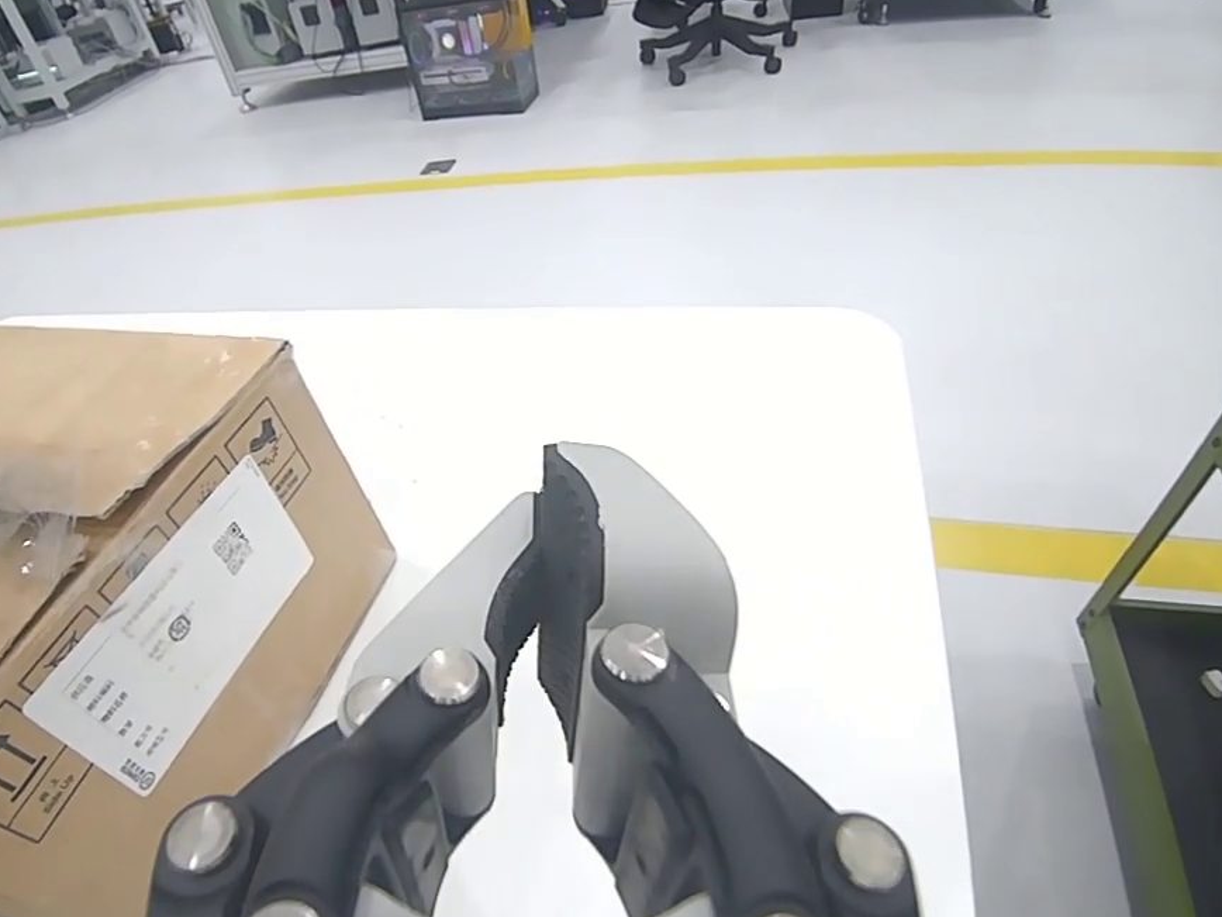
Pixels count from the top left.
Operator: Right or left? Which way must the box at x=185, y=459 be moved for it to appear horizontally centred in the photo?
Robot: Right
Operator: So if the white label at x=128, y=696 were to go to where the box at x=185, y=459 is, what's that move in the camera's left/right, up/down and forward/back? Use cm.
Robot: 1.5 cm right / 9.1 cm up / 1.2 cm forward
